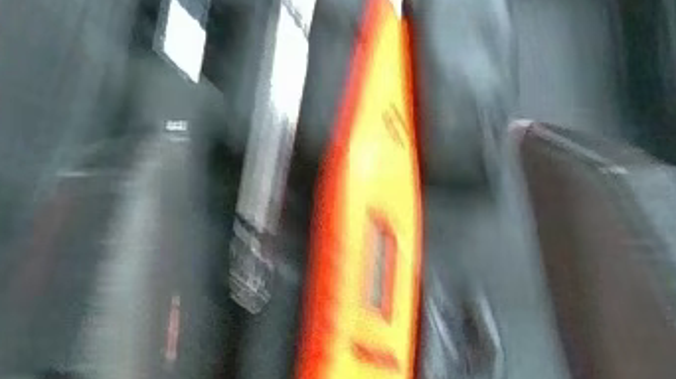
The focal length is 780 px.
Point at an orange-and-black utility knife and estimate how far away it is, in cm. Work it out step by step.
Position in the image: (354, 372)
Edges: (313, 237), (420, 248)
Size in the image = sqrt((420 - 313)^2 + (248 - 237)^2) = 108 px
Real size: about 2.0 cm
Distance from the camera = focal length * real size / size in the image = 780 * 2.0 / 108 = 14.4 cm
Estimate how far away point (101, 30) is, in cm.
15.3
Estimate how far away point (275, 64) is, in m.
0.158
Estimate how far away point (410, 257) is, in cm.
14.2
